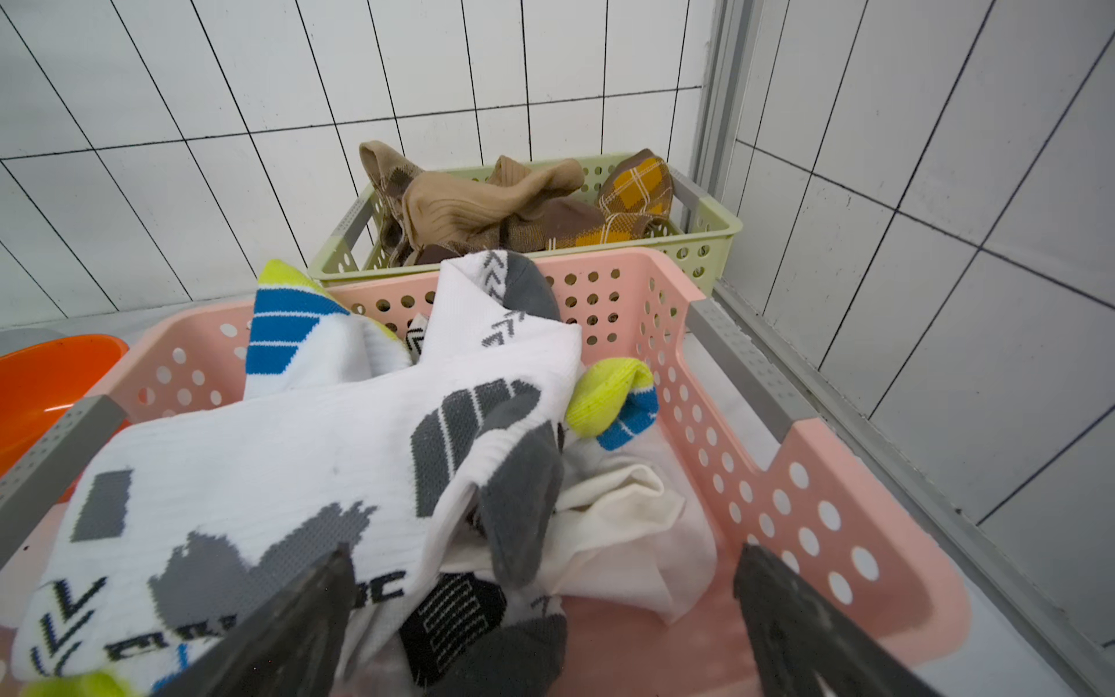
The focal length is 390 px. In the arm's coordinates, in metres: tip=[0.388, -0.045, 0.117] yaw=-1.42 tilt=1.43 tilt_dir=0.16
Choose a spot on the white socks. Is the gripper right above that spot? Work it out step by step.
White socks: at (300, 459)
Spot straight below the gripper: (550, 671)
Error right in the picture ≈ -0.091 m
Error up in the picture ≈ 0.047 m
Picture right, in the arm's axes = (cos(yaw), sin(yaw)) = (cos(-1.42), sin(-1.42)) = (0.150, -0.989)
Picture up, in the arm's axes = (-sin(yaw), cos(yaw)) = (0.989, 0.150)
Move = error right × picture right + error up × picture up = -0.091 × (0.150, -0.989) + 0.047 × (0.989, 0.150) = (0.033, 0.097) m
Goal = tip + move = (0.388, -0.045) + (0.033, 0.097) = (0.421, 0.052) m
Distance to move = √(0.033² + 0.097²) = 0.102 m
Lined up (within 0.02 m)? 0.102 ≥ 0.02, so no
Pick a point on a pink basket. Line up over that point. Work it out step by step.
Pink basket: at (814, 484)
Spot straight below the gripper: (550, 671)
Error right in the picture ≈ 0.094 m
Error up in the picture ≈ 0.037 m
Picture right, in the arm's axes = (cos(yaw), sin(yaw)) = (cos(-1.42), sin(-1.42)) = (0.150, -0.989)
Picture up, in the arm's axes = (-sin(yaw), cos(yaw)) = (0.989, 0.150)
Move = error right × picture right + error up × picture up = 0.094 × (0.150, -0.989) + 0.037 × (0.989, 0.150) = (0.051, -0.087) m
Goal = tip + move = (0.388, -0.045) + (0.051, -0.087) = (0.439, -0.132) m
Distance to move = √(0.051² + (-0.087)²) = 0.101 m
Lined up already (within 0.02 m)? 0.101 ≥ 0.02, so no
